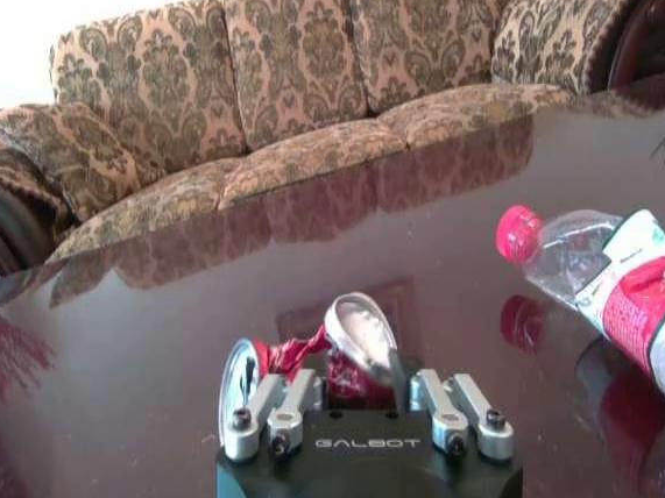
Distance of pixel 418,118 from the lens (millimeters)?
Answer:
1180 mm
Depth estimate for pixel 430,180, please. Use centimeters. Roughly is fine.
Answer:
55 cm
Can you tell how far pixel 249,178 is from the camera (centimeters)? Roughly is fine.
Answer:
107 cm
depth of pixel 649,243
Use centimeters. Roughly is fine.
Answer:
23 cm
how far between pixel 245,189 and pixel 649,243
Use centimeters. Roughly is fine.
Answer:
92 cm
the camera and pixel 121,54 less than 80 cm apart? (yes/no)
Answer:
no
